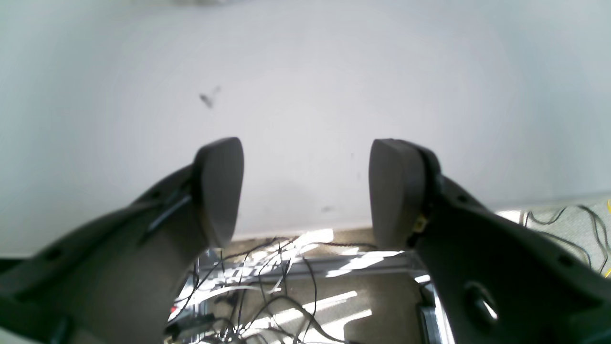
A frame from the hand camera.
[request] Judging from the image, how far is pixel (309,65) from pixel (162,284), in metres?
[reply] about 0.157 metres
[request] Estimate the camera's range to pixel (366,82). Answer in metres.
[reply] about 0.171 metres
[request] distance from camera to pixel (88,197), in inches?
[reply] about 7.8 inches
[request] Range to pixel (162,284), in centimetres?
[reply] about 7.2 centimetres
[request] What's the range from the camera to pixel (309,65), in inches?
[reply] about 7.1 inches
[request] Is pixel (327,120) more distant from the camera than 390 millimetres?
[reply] no
